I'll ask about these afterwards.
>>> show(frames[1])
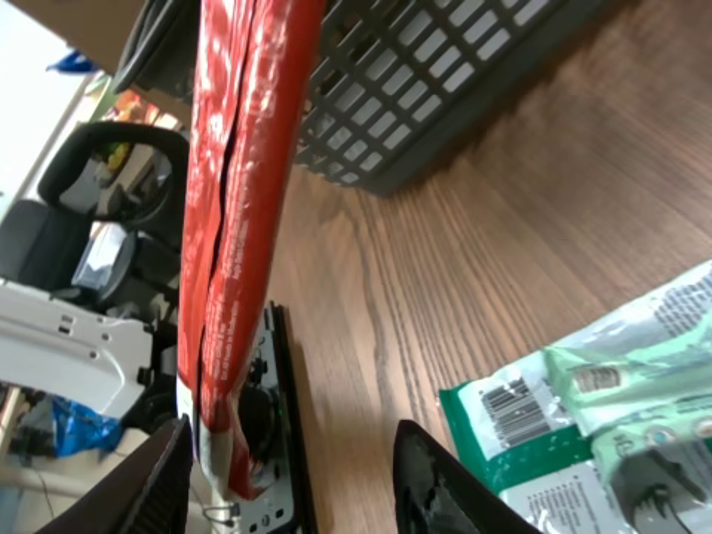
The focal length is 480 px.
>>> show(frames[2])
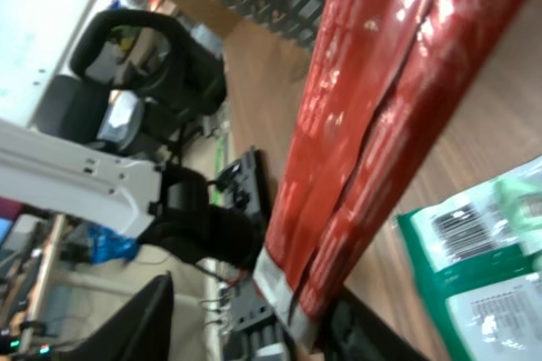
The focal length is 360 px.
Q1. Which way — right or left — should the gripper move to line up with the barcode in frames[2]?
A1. right

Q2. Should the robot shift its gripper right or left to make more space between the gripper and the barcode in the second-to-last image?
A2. left

